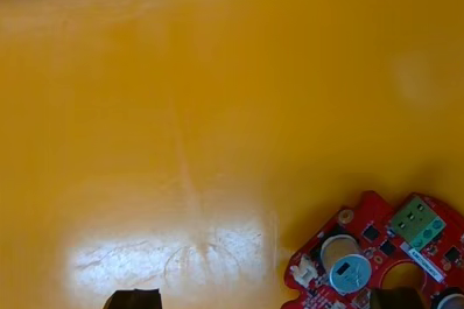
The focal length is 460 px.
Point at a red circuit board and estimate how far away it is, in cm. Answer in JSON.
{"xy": [448, 259], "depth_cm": 18.7}
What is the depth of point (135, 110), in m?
0.169
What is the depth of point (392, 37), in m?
0.164
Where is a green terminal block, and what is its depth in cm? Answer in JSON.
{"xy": [416, 223], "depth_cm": 17.3}
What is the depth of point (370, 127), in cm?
17.4
